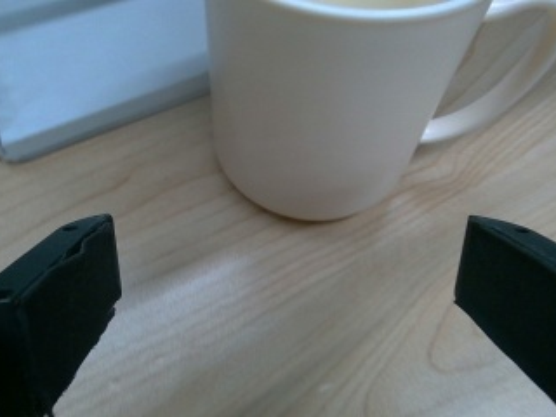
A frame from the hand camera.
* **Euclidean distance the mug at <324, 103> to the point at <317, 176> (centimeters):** 3.3
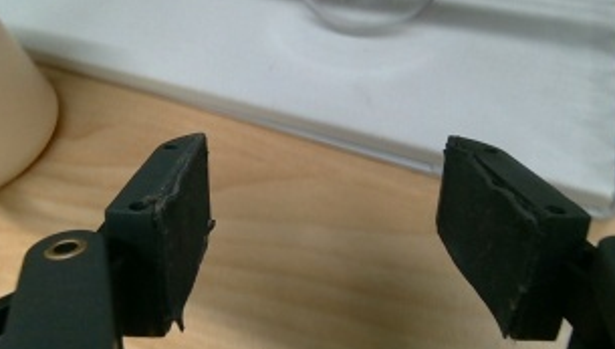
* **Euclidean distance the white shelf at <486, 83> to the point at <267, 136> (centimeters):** 9.8
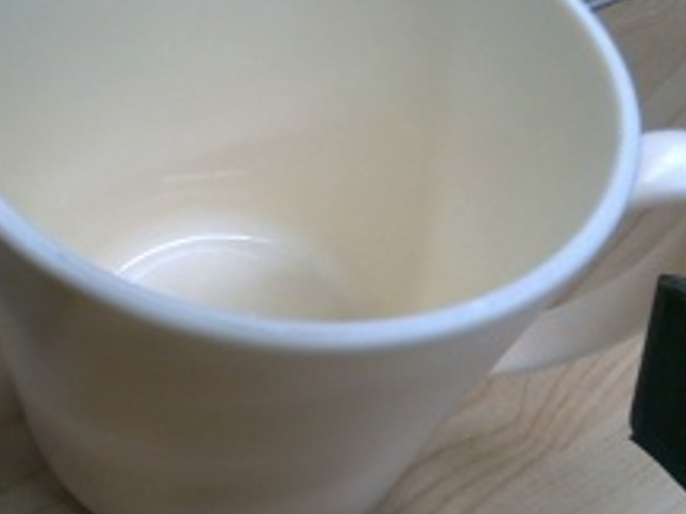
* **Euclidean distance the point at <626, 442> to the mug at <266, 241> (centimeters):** 9.3
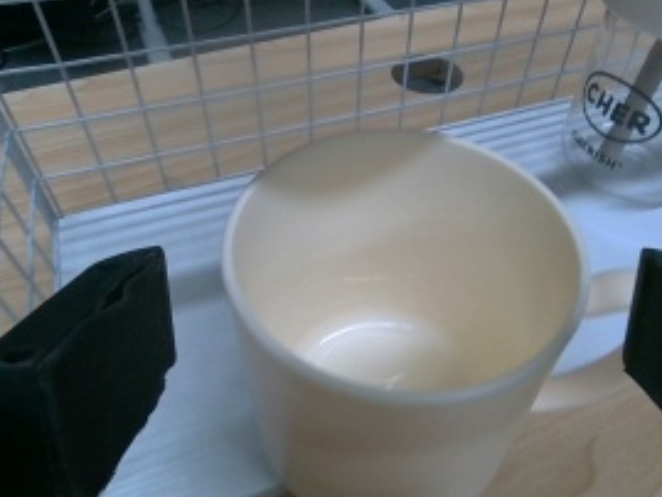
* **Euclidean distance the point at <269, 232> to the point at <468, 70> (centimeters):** 26.2
